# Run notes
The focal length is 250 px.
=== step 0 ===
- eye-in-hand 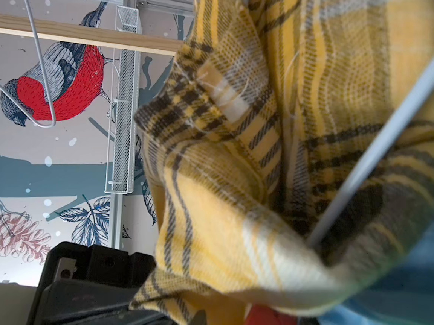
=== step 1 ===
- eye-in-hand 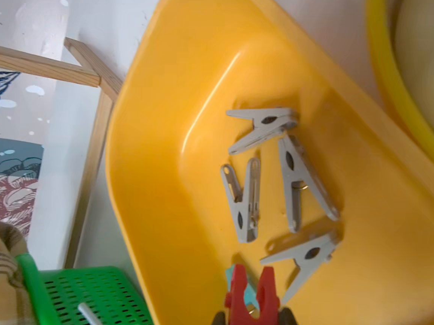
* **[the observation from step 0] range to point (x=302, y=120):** 0.096 m
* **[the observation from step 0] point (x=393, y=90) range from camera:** 0.066 m
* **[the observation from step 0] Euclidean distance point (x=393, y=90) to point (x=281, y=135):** 0.049 m
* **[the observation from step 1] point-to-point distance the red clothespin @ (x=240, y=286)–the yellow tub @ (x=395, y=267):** 0.086 m
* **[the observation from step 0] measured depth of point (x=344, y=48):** 0.075 m
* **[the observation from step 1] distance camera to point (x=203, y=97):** 0.209 m
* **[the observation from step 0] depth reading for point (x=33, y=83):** 0.772 m
